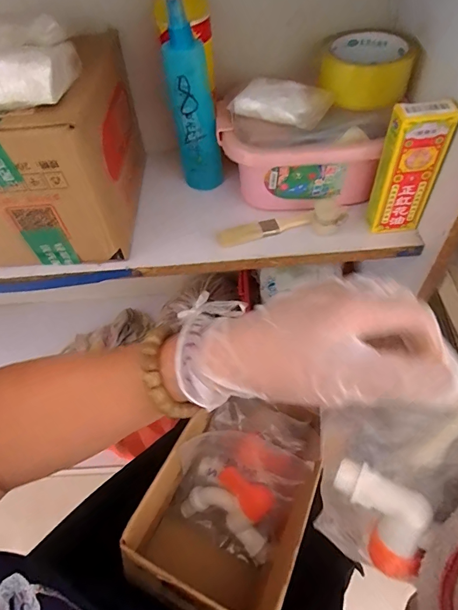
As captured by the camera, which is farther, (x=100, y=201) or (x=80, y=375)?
(x=100, y=201)

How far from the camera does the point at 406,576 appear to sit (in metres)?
0.240

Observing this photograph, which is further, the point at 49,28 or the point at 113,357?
the point at 49,28

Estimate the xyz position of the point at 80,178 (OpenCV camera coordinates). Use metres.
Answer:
(-0.134, -0.114, 0.358)

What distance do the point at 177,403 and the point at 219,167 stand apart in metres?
0.343

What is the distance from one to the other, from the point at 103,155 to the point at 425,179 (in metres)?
0.311

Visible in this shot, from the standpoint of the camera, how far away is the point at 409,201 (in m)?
0.414

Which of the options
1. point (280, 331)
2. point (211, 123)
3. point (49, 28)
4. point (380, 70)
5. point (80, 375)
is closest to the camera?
point (280, 331)

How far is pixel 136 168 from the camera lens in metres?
0.478

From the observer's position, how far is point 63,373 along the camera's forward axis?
25.2 centimetres

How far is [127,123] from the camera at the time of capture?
17.66 inches

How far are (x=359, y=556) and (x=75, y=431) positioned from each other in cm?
20.2

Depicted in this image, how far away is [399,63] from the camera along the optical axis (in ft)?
1.289

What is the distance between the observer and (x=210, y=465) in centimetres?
41.4

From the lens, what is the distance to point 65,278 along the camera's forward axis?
447mm

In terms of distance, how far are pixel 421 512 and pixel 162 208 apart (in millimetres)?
423

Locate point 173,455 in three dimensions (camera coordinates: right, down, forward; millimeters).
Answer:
(-49, 132, 359)

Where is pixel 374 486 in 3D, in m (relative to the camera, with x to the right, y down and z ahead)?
(0.084, 0.104, 0.236)

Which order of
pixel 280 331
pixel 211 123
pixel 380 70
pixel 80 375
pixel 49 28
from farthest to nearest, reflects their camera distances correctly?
pixel 211 123 → pixel 380 70 → pixel 49 28 → pixel 80 375 → pixel 280 331

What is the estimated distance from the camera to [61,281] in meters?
0.448

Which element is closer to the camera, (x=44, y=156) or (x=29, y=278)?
(x=44, y=156)

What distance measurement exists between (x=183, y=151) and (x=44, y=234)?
19.0cm

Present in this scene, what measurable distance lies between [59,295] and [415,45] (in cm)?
77.8
